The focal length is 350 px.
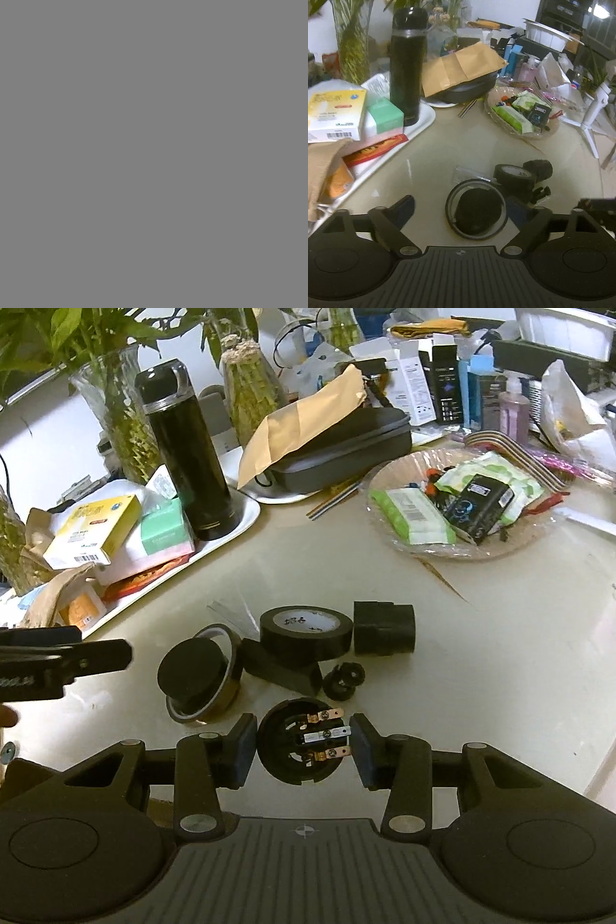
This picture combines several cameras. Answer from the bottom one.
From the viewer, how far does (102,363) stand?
12.82 inches

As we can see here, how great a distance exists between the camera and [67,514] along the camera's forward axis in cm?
45.0

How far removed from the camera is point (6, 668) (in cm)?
10.7

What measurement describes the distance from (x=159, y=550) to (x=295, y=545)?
167mm

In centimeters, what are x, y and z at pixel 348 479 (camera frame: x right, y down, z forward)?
(5.5, -18.7, 46.1)

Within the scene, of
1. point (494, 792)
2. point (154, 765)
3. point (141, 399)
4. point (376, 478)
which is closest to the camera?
point (494, 792)

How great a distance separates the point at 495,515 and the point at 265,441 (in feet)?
0.940

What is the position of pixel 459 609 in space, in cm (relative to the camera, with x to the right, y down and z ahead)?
(13.5, -0.7, 29.8)

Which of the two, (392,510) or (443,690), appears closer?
(443,690)

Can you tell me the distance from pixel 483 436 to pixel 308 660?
1.336 ft

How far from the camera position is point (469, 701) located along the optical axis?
24.0 centimetres

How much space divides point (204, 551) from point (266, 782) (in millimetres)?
279

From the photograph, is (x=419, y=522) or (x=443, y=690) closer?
(x=443, y=690)

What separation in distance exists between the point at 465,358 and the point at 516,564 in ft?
1.400

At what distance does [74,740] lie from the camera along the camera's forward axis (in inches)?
11.25

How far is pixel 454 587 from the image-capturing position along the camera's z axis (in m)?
0.316

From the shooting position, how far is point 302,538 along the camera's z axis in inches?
16.47

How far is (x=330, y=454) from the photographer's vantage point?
409 mm

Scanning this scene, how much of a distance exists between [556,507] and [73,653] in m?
0.467

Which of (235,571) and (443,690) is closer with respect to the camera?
(443,690)

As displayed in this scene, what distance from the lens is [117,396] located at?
0.375m

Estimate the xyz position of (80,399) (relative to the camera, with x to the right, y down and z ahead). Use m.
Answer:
(-0.619, -0.609, 0.686)

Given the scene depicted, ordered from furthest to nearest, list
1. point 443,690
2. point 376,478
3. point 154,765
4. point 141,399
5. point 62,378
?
point 62,378
point 376,478
point 141,399
point 443,690
point 154,765
